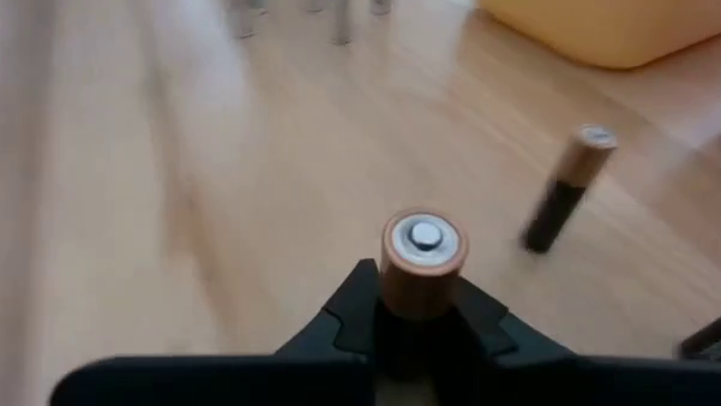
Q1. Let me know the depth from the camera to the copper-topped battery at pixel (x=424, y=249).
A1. Looks like 0.066 m.

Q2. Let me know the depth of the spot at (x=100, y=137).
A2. Looks like 0.155 m.

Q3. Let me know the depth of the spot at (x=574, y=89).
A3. Looks like 0.183 m.

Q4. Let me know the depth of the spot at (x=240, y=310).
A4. Looks like 0.105 m.

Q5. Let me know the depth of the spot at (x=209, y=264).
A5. Looks like 0.115 m.

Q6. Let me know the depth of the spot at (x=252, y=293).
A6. Looks like 0.109 m.

